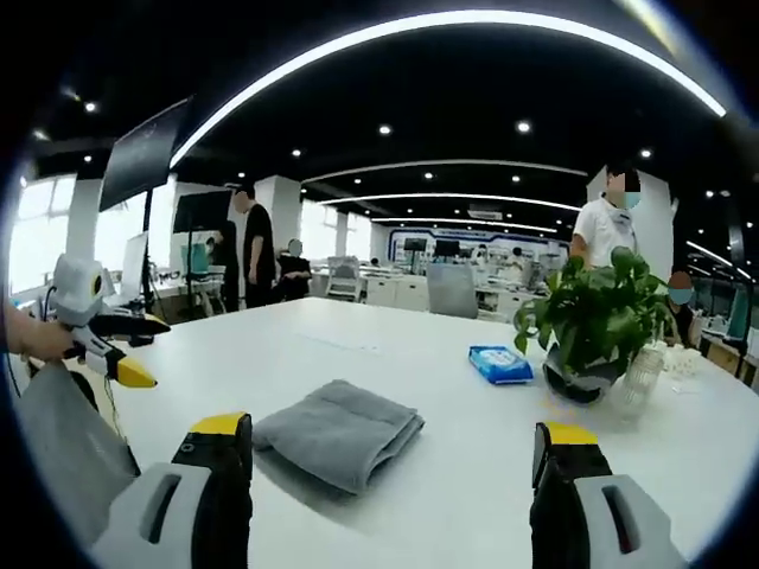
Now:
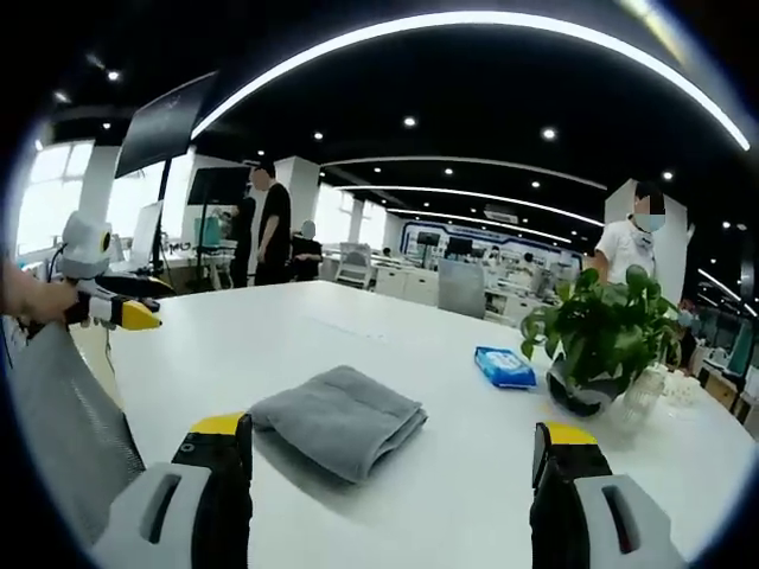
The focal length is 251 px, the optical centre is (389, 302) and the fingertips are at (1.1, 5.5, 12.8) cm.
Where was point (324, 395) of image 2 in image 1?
[319, 411]
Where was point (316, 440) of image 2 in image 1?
[313, 455]
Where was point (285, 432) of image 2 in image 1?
[283, 449]
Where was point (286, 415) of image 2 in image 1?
[283, 434]
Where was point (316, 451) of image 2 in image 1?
[313, 465]
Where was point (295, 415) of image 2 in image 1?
[292, 433]
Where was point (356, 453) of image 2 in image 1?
[353, 465]
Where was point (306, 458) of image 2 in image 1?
[305, 472]
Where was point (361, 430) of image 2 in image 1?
[356, 442]
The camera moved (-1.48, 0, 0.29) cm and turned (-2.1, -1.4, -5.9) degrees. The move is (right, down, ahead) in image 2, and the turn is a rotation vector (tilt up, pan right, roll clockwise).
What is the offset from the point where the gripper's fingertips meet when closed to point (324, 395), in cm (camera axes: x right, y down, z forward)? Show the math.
Same point in image 1: (319, 411)
Lens distortion: small
With the camera's turn undone = (319, 411) rotated by (2.1, 1.4, 5.9) degrees = (316, 392)
Disparity in x = 316 - 324 = -8 px, too small to triangulate
Estimated depth ~ 30.8 cm
Right of the camera ~ -8.6 cm
Down from the camera ~ 12.3 cm
From the fingertips = (right, down, depth) - fingertips = (-8.6, 12.3, 30.8) - (1.1, 5.5, 12.8) = (-9.7, 6.8, 18.0) cm
If I closed now, would that point be between the fingertips? no
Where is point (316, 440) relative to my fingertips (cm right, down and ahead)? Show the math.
Same point in image 1: (313, 455)
Lens distortion: too large to triangulate
Estimated depth ~ 22.2 cm
Right of the camera ~ -7.5 cm
Down from the camera ~ 14.2 cm
From the fingertips = (right, down, depth) - fingertips = (-7.5, 14.2, 22.2) - (1.1, 5.5, 12.8) = (-8.6, 8.7, 9.4) cm
If I closed now, would that point be between the fingertips? no
